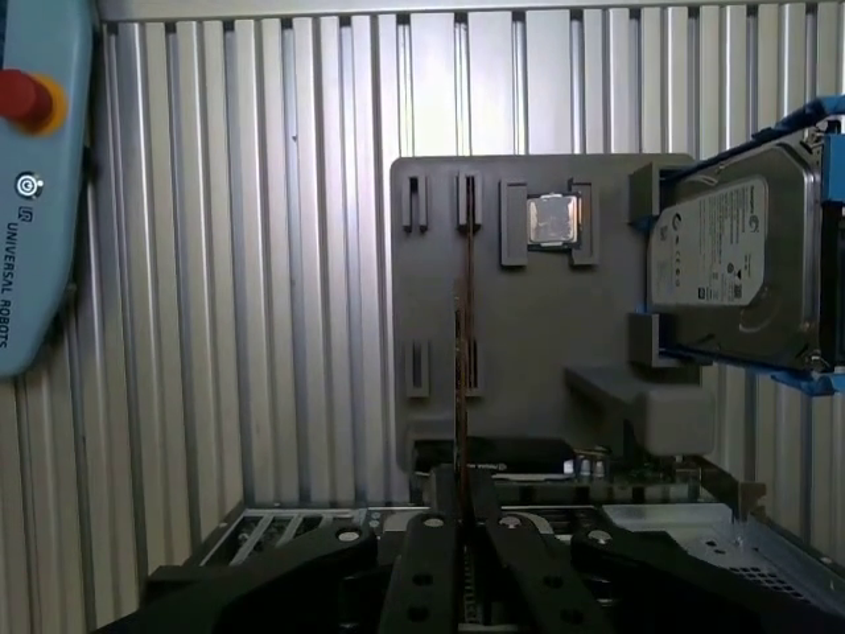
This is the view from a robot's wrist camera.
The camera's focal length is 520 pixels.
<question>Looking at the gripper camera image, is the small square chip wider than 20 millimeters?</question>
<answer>yes</answer>
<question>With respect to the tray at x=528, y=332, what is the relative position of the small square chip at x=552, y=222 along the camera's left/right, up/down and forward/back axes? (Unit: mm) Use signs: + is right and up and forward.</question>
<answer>13, 72, -13</answer>
